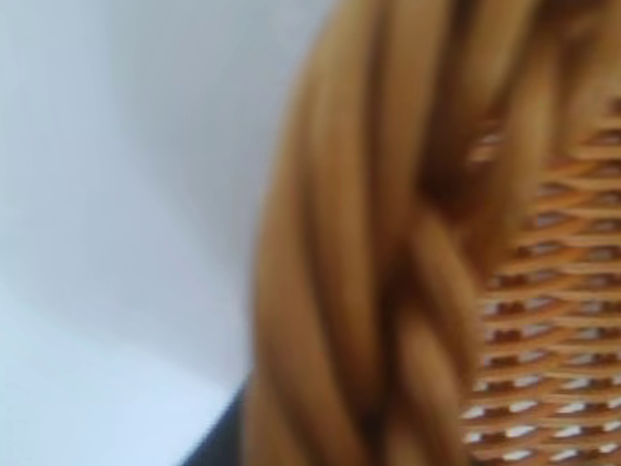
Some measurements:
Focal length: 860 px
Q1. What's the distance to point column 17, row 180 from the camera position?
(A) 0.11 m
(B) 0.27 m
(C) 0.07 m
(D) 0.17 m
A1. (D) 0.17 m

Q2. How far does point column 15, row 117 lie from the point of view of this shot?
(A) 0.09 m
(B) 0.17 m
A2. (B) 0.17 m

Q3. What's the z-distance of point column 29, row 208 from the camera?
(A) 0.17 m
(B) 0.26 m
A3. (A) 0.17 m

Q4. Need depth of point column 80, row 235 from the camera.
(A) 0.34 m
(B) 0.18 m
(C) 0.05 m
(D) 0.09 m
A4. (B) 0.18 m

